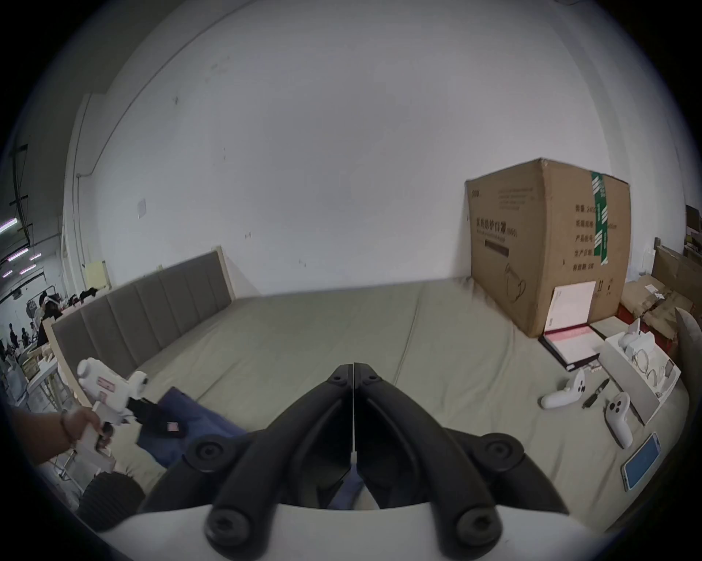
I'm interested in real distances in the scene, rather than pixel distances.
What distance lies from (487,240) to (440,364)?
60.5 cm

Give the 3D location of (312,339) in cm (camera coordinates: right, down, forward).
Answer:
(-13.0, 20.2, 68.2)

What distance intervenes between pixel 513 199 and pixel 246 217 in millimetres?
1339

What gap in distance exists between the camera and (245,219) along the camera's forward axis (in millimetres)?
1151

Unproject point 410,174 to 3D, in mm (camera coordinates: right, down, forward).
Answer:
(296, -533, 925)

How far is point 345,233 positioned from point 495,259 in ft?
2.421

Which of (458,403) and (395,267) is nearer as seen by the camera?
(458,403)

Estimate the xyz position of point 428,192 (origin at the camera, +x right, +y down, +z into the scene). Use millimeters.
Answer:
(389, -444, 939)

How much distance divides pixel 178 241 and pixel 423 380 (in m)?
1.905

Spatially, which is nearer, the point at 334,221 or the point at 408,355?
the point at 408,355

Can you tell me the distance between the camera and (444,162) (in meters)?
0.869

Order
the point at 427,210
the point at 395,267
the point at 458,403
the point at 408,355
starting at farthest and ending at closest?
the point at 395,267 → the point at 427,210 → the point at 408,355 → the point at 458,403

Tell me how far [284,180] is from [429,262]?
0.915 metres

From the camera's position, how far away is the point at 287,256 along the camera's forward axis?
118.2cm

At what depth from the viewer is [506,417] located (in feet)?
0.881

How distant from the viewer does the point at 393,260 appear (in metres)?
1.084

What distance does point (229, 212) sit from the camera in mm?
1151

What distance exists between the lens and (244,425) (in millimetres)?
350

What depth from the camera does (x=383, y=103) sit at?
2.662ft

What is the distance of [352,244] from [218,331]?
814mm

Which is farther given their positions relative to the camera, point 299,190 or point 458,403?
point 299,190

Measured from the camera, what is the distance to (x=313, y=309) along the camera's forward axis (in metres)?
0.930

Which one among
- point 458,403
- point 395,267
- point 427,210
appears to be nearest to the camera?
point 458,403
